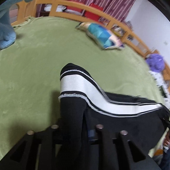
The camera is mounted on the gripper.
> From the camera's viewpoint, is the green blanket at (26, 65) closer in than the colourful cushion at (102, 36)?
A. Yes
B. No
A
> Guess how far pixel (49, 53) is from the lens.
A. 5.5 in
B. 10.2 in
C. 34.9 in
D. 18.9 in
B
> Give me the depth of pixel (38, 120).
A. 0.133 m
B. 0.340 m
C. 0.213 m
A
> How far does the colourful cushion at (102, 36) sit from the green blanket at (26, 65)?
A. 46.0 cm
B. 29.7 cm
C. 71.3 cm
A
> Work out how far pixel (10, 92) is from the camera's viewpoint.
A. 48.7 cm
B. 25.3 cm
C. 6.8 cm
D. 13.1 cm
D
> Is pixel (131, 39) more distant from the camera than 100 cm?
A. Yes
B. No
A
